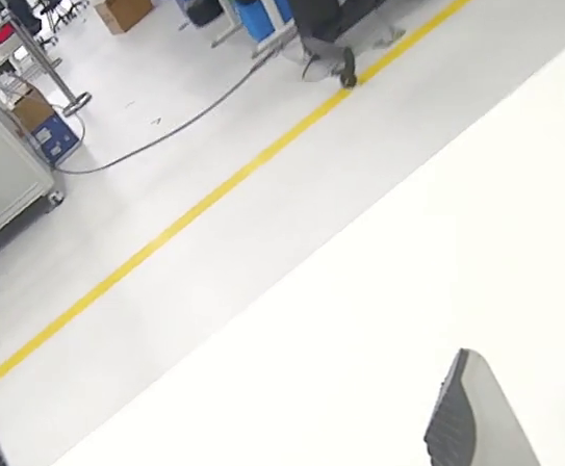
(1) So how far away from us is the point at [152, 251] in this picture (feet)? Just the number.
Solution: 6.9
(2) So how far away from us is the point at [386, 221] in this picture (feet)? Just the number.
Solution: 1.7
(3) So how far away from us is the point at [137, 171] in this picture (feet)? Just the number.
Solution: 9.3
(4) So how far away from us is the point at [131, 289] in this picture (feet)? Just the number.
Solution: 6.5
(5) So how far away from us is the point at [348, 322] in this picture (feet)? Just the number.
Solution: 1.4
(6) So how far away from us is the point at [289, 100] in this picture (feet)? Just the number.
Solution: 8.4
(7) how far between the point at [152, 251] and the point at [348, 322]
I need it in feet. Just the number.
Solution: 5.9
(8) Tell me how far it is between the point at [131, 289] and the point at [289, 100]. I need it in feet. Just the number.
Solution: 4.0
